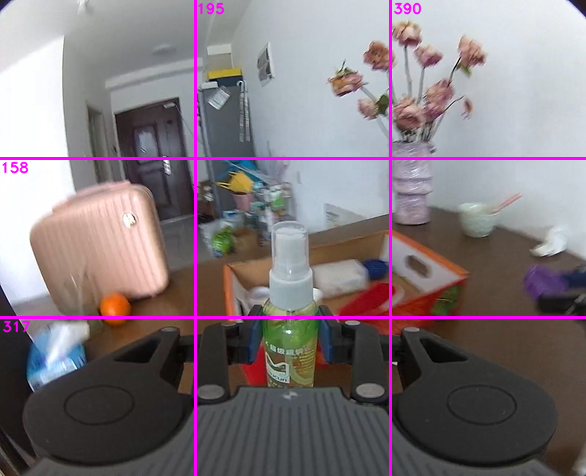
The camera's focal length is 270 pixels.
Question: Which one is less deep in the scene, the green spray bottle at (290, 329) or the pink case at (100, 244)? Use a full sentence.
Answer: Comparing how far the green spray bottle at (290, 329) and the pink case at (100, 244) are from the camera, the nearer is the green spray bottle.

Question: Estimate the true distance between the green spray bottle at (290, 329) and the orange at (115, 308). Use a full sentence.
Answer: The vector from the green spray bottle at (290, 329) to the orange at (115, 308) has a length of 45.5 centimetres.

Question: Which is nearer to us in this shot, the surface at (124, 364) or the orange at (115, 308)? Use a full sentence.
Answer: Looking at the surface at (124, 364) and the orange at (115, 308), what sits nearer the lens is the surface at (124, 364).

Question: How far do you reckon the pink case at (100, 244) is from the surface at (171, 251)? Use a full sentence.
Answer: The straight-line distance between the pink case at (100, 244) and the surface at (171, 251) is 290.5 centimetres.

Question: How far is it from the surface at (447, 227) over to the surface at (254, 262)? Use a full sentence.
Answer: The 3D distance between the surface at (447, 227) and the surface at (254, 262) comes to 55.2 centimetres.

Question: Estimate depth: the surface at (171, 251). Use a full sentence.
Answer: In this image, the depth of the surface at (171, 251) is roughly 313.9 centimetres.

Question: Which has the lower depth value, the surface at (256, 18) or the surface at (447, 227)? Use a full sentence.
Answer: In this photo, of the surface at (256, 18) and the surface at (447, 227), the one closer to the camera is the surface at (447, 227).

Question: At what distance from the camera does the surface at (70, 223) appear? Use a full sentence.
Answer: The distance between the lens and the surface at (70, 223) is 40.7 centimetres.

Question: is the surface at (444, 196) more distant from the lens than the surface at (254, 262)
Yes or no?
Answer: Yes.

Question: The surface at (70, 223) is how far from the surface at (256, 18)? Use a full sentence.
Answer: A string stretched from the surface at (256, 18) to the surface at (70, 223) would measure 259.2 centimetres.

